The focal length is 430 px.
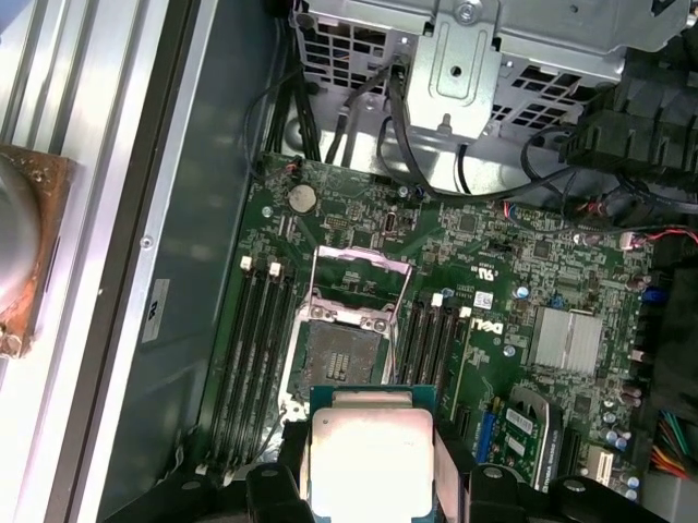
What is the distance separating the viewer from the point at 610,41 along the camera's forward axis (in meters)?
0.242

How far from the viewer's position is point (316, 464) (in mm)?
149

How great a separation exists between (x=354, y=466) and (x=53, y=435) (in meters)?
0.295

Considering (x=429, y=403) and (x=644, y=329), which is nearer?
(x=429, y=403)

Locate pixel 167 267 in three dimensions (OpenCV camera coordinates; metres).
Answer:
(-0.080, 0.001, 0.193)

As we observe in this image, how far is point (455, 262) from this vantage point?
12.56 inches

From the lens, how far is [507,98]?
0.295m

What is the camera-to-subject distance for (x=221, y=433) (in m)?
0.307

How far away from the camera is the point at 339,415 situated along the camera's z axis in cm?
15.0

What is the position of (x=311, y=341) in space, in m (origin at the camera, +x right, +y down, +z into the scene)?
(-0.025, 0.054, 0.311)

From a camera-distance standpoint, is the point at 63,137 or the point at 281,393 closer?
the point at 281,393

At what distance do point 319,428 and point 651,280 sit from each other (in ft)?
0.948

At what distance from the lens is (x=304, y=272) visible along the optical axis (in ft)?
1.037

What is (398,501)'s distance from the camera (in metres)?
0.150

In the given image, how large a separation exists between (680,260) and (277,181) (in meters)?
0.290

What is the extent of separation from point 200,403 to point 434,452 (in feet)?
0.694

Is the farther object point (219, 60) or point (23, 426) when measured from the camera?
point (23, 426)

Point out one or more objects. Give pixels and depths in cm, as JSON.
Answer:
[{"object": "motherboard", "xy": [490, 250], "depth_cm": 32.0}, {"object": "socket", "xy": [334, 354], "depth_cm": 31.2}]
